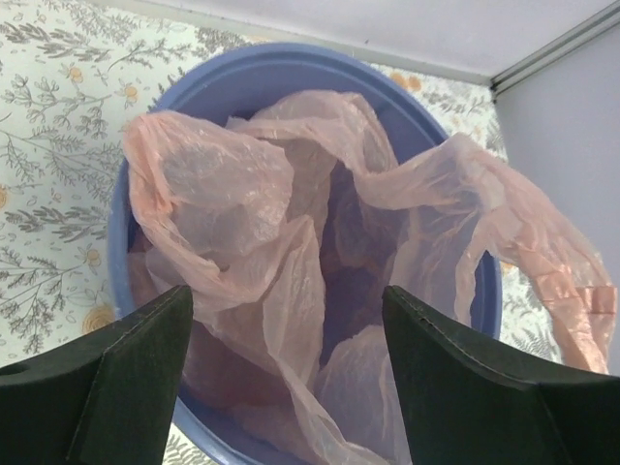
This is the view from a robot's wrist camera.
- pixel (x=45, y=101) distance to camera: 41.8 cm
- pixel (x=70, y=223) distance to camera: 40.4 cm
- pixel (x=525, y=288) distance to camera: 74.6 cm
